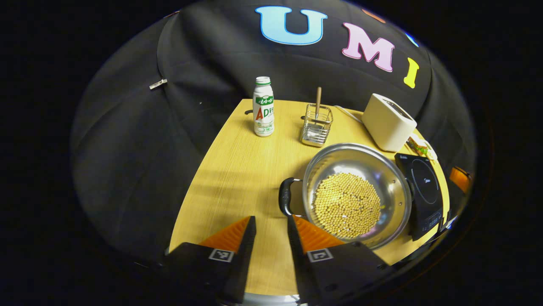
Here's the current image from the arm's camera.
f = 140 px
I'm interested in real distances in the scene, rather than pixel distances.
Measured point to point, pixel (388, 162) and pixel (242, 239) are 36.6 centimeters apart.
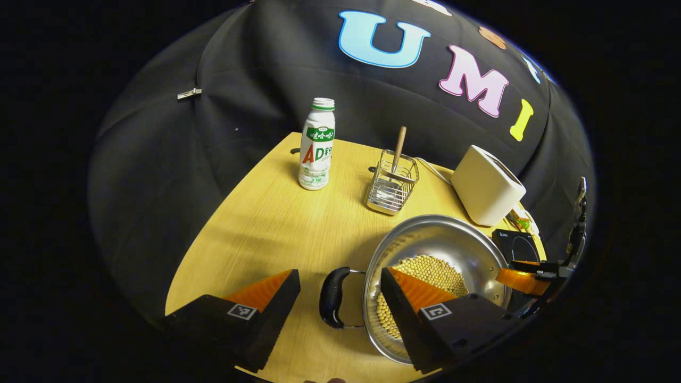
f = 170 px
Measured point to point, pixel (318, 174) and pixel (485, 160) are 42.5 centimeters apart.
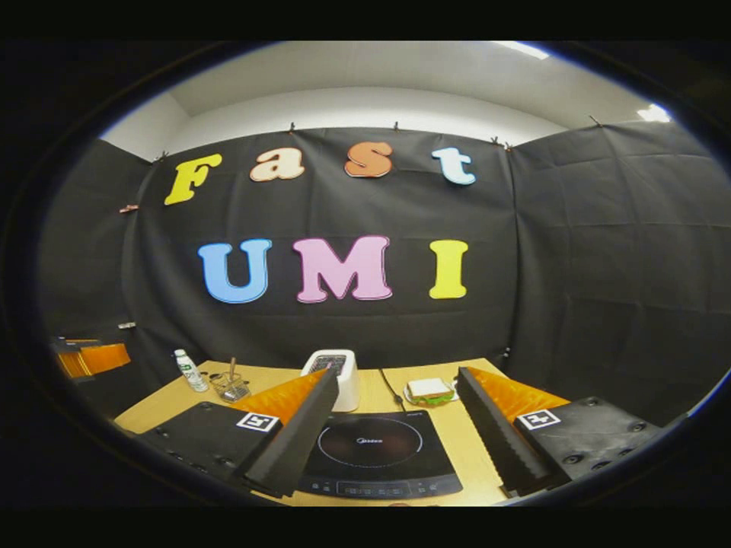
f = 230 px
Measured point to point, pixel (421, 377) and pixel (445, 374) are 8.6 centimeters apart.
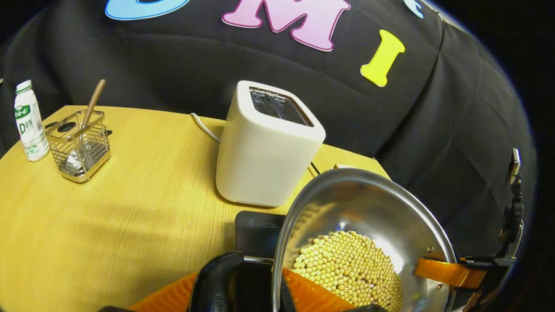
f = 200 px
Measured point to point, pixel (352, 123) and pixel (228, 208) are 65.7 centimeters apart.
